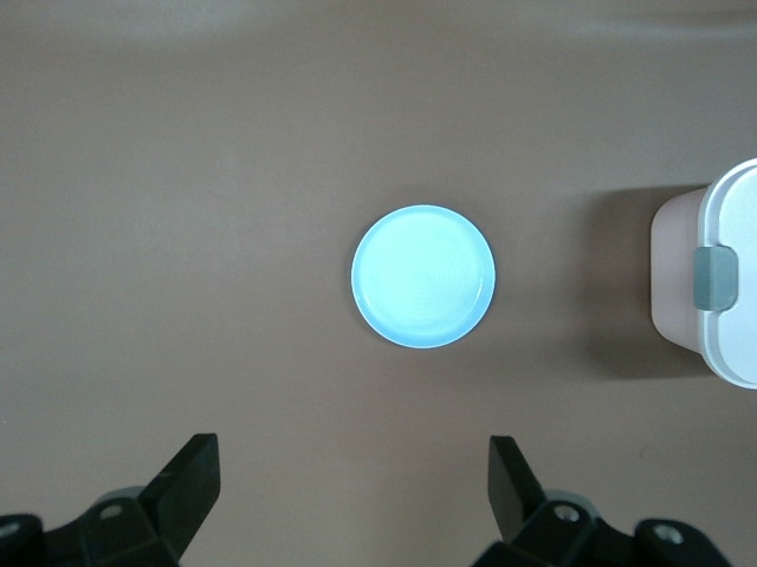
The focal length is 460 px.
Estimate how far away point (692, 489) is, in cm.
63.9
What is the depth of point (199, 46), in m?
0.588
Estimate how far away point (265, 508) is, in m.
0.634
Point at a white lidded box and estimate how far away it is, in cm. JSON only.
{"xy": [729, 343], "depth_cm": 46.6}
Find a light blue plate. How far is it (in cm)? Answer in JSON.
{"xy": [425, 277], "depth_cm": 60.6}
